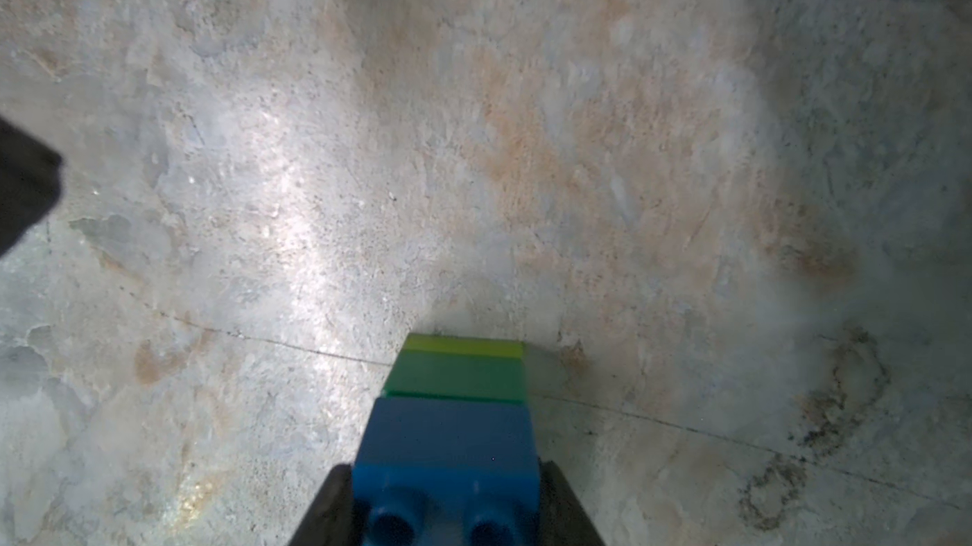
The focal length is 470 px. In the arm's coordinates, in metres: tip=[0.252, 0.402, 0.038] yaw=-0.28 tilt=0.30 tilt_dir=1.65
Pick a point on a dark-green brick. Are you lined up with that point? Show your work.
Dark-green brick: at (453, 377)
Spot straight below the gripper: (437, 490)
Gap right in the picture ≈ 0.002 m
Gap up in the picture ≈ 0.014 m
Picture right, in the arm's axes = (cos(yaw), sin(yaw)) = (cos(-0.28), sin(-0.28)) = (0.961, -0.276)
Picture up, in the arm's axes = (-sin(yaw), cos(yaw)) = (0.276, 0.961)
Move = gap right × picture right + gap up × picture up = 0.002 × (0.961, -0.276) + 0.014 × (0.276, 0.961) = (0.006, 0.013) m
Target = tip + move = (0.252, 0.402) + (0.006, 0.013) = (0.258, 0.415) m
Distance to move = √(0.006² + 0.013²) = 0.014 m
Lined up (within 0.02 m)? 0.014 < 0.02, so yes
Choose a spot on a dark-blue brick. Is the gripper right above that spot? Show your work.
Dark-blue brick: at (447, 438)
Spot straight below the gripper: (437, 490)
Gap right in the picture ≈ 0.003 m
Gap up in the picture ≈ 0.012 m
Picture right, in the arm's axes = (cos(yaw), sin(yaw)) = (cos(-0.28), sin(-0.28)) = (0.961, -0.276)
Picture up, in the arm's axes = (-sin(yaw), cos(yaw)) = (0.276, 0.961)
Move = gap right × picture right + gap up × picture up = 0.003 × (0.961, -0.276) + 0.012 × (0.276, 0.961) = (0.006, 0.011) m
Target = tip + move = (0.252, 0.402) + (0.006, 0.011) = (0.258, 0.413) m
Distance to move = √(0.006² + 0.011²) = 0.013 m
Lined up (within 0.02 m)? 0.013 < 0.02, so yes
